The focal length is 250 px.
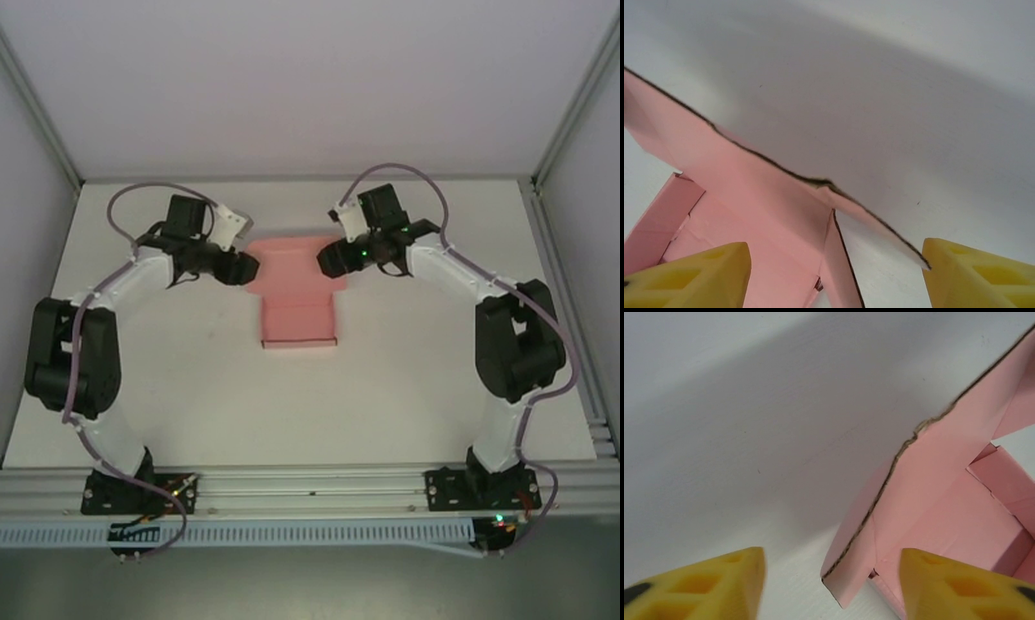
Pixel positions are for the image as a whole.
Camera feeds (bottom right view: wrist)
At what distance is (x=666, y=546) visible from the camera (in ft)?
0.594

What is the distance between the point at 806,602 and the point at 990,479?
0.194 m

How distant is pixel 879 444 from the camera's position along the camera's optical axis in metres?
0.234

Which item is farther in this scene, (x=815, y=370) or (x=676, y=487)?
(x=815, y=370)

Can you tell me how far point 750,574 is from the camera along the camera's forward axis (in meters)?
0.079

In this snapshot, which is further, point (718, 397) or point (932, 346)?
point (932, 346)

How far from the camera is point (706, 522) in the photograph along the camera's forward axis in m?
0.190

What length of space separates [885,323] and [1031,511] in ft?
0.772

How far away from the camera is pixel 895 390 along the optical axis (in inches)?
9.99

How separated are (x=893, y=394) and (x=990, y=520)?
152 mm

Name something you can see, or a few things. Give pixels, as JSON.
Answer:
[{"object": "box", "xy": [946, 472]}]

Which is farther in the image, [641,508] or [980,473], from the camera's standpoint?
[980,473]

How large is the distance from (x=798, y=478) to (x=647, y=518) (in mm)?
115

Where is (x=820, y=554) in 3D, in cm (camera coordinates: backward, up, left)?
(-19.9, -7.0, 0.6)

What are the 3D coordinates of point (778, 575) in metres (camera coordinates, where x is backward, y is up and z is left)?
(-0.189, -0.083, 0.036)

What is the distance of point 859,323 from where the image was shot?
0.880 ft

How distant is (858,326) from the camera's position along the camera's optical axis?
267mm

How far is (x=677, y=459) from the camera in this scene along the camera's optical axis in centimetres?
19.8
